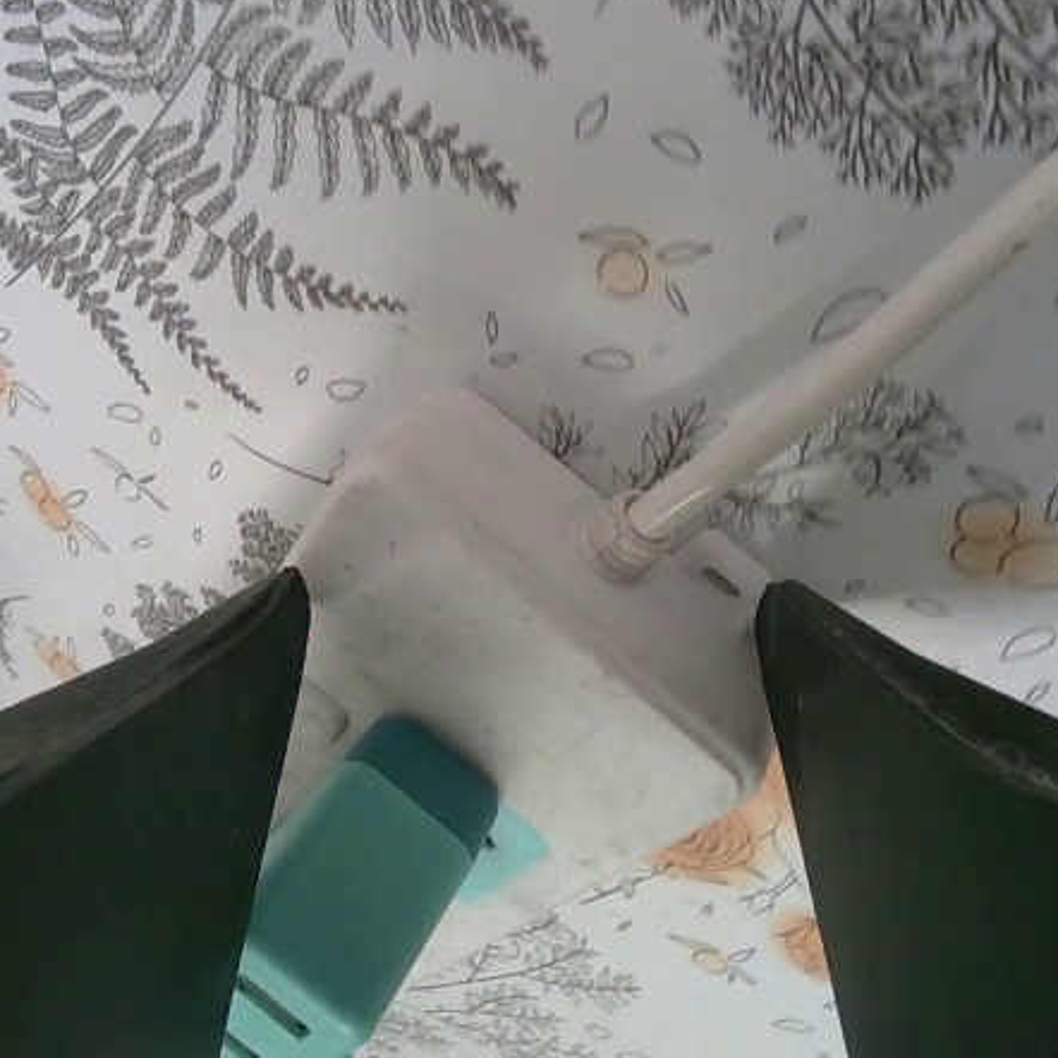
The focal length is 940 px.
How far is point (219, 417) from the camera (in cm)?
18.6
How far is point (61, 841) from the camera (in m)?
0.075
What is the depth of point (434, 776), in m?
0.152
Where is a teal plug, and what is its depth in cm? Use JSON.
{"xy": [362, 872], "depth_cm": 14.0}
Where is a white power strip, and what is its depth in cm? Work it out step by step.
Pixel: (609, 700)
Opposite edges: (336, 483), (659, 846)
Span in pixels = sqrt((659 - 336)^2 + (846 - 483)^2) = 486 px
True span: about 7.6 cm
Distance from the camera = focal length * true span / span in pixels = 940 * 7.6 / 486 = 14.7 cm
